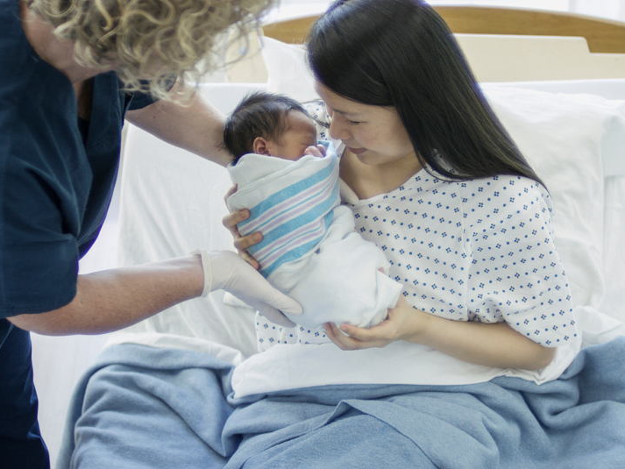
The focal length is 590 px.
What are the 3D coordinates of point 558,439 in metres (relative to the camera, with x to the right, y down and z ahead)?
(0.50, 0.42, 1.22)

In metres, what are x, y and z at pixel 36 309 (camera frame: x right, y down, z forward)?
(-0.38, 0.10, 0.78)

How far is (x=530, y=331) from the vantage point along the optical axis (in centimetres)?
114

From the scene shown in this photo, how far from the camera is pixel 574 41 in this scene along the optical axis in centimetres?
200

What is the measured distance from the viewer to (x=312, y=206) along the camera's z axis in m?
1.07

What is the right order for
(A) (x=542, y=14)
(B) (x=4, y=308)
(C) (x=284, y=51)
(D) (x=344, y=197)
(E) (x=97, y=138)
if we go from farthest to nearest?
(A) (x=542, y=14) > (C) (x=284, y=51) > (D) (x=344, y=197) > (E) (x=97, y=138) > (B) (x=4, y=308)

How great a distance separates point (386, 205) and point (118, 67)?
615 mm

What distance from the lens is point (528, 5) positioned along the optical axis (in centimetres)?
246

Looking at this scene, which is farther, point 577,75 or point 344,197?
point 577,75

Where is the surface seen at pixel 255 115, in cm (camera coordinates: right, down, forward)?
(-11, -23, 113)

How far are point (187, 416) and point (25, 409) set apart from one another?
367 mm

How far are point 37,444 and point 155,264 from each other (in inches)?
25.9

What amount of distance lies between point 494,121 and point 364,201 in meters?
0.29

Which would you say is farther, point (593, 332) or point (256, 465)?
point (593, 332)

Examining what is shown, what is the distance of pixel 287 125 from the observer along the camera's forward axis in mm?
1121

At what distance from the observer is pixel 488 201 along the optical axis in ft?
3.63

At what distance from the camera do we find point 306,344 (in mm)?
1263

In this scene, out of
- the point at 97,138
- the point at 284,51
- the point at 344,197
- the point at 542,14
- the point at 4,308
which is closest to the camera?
the point at 4,308

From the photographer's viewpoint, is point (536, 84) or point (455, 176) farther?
point (536, 84)

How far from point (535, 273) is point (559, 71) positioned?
118cm

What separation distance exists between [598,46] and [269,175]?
5.48 ft

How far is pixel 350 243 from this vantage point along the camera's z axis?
1.09 metres

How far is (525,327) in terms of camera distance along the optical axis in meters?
1.14
